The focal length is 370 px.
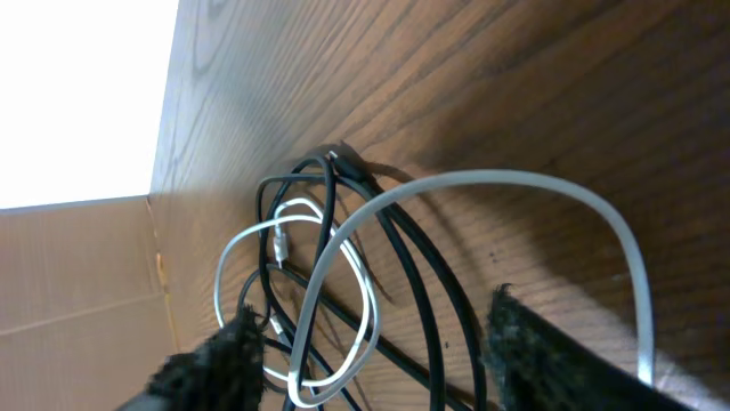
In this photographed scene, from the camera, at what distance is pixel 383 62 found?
0.159 m

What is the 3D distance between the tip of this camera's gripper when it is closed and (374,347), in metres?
0.097

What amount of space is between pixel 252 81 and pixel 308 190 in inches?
4.23

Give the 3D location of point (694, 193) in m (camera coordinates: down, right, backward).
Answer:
(-0.002, 0.075, -0.083)

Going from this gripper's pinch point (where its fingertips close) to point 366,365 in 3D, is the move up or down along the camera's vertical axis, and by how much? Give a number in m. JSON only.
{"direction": "down", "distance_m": 0.052}

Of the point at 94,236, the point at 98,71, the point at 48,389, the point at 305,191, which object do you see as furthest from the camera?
the point at 94,236

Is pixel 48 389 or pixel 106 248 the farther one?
pixel 106 248

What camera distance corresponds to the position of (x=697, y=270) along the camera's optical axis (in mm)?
84

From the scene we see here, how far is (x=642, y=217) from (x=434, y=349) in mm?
83

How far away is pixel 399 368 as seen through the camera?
17.0 centimetres

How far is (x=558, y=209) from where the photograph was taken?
0.107m

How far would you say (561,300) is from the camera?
0.359ft

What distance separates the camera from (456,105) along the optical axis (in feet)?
0.430

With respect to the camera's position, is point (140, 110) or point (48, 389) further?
point (48, 389)

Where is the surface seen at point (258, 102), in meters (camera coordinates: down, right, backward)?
(-0.073, -0.075, -0.268)

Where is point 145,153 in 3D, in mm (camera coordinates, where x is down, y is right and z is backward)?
(-89, -387, -659)

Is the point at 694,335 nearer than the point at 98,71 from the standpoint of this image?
Yes

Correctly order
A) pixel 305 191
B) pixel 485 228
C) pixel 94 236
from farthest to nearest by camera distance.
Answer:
pixel 94 236 > pixel 305 191 > pixel 485 228

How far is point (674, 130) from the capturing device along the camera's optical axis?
84 millimetres

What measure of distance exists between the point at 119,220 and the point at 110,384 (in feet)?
1.007

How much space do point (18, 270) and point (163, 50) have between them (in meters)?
0.499

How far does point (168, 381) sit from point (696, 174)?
0.381ft

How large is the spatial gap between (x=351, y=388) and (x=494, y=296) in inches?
4.88

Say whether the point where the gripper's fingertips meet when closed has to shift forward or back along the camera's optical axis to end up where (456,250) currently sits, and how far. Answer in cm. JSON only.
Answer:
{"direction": "forward", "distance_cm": 4.5}

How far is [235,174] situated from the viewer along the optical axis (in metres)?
0.328

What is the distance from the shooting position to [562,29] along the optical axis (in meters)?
0.100

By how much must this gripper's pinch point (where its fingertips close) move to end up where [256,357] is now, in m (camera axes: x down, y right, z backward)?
(0.005, -0.027, -0.001)
